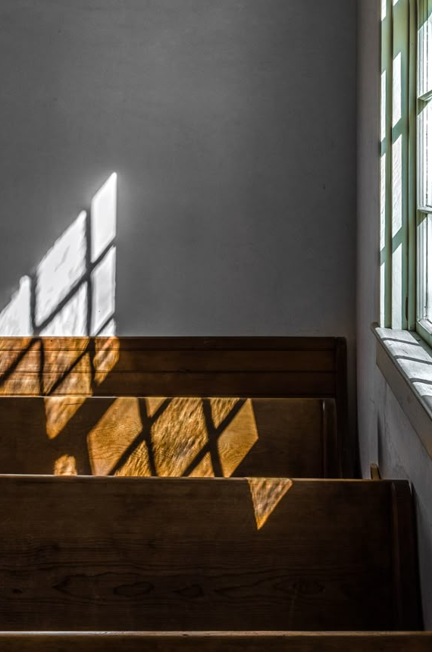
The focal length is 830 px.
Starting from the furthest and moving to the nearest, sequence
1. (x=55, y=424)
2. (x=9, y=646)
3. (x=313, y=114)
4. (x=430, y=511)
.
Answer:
(x=313, y=114) > (x=55, y=424) > (x=430, y=511) > (x=9, y=646)

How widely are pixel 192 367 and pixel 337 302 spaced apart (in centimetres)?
73

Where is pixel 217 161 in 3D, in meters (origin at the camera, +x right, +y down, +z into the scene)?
(0.01, -0.75, 3.83)

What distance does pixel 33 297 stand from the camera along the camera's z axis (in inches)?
154

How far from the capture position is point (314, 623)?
1.73 m

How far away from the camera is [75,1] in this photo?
381cm

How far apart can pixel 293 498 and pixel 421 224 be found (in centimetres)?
100

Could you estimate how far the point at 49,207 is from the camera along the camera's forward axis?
388 centimetres

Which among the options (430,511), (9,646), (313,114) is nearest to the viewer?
(9,646)

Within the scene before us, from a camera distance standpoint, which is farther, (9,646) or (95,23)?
(95,23)

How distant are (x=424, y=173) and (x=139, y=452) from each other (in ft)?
3.98

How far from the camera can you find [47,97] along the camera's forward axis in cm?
385

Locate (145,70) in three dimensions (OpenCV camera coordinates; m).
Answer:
(-0.32, -1.16, 3.81)

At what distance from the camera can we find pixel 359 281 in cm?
361

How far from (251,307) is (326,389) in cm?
51

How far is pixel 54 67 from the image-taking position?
3841 millimetres

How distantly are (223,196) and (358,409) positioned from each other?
1.14m

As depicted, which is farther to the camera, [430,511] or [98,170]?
[98,170]

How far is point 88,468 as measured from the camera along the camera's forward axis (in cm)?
268

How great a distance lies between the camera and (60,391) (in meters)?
3.86

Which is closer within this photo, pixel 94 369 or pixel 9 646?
pixel 9 646

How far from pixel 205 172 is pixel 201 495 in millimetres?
2300

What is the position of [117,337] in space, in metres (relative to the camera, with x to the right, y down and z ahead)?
(-0.46, 0.05, 3.84)
